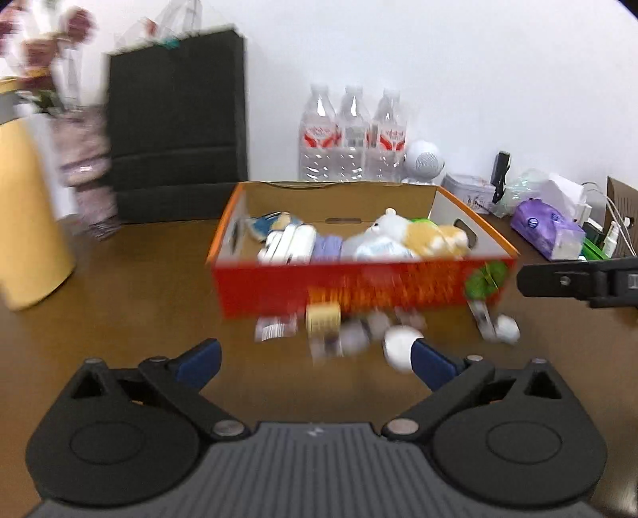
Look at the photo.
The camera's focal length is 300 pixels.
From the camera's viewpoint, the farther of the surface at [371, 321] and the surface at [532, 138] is the surface at [532, 138].
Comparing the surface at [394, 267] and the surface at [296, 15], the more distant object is the surface at [296, 15].
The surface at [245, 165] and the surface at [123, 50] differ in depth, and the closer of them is the surface at [123, 50].
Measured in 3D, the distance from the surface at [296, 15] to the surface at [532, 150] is 63.1 centimetres.
